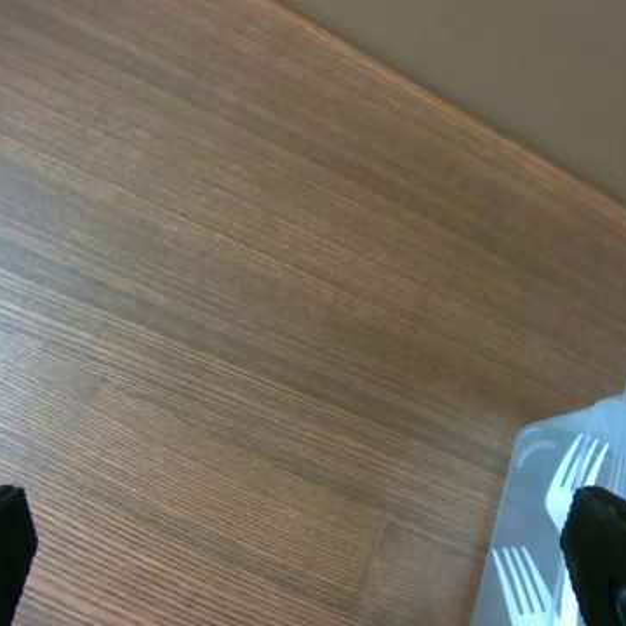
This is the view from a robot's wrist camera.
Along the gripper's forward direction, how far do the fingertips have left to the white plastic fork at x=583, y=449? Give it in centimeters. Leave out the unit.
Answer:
13.9
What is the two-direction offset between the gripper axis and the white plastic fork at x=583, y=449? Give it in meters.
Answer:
right by 0.132, then down by 0.101
